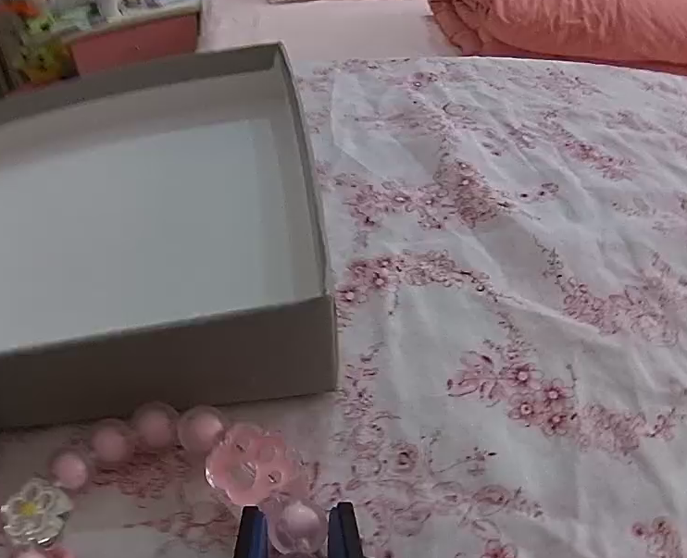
Q: farther from camera: the spot at (293, 413) or the spot at (183, 114)?
A: The spot at (183, 114) is further.
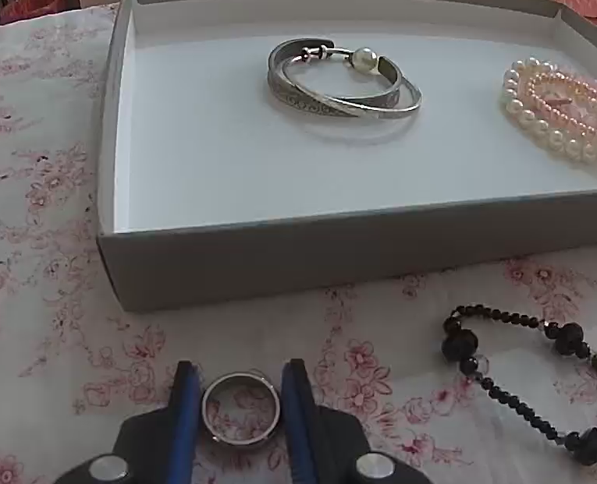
Q: farther from camera: the spot at (242, 264) or the spot at (277, 68)?
A: The spot at (277, 68) is further.
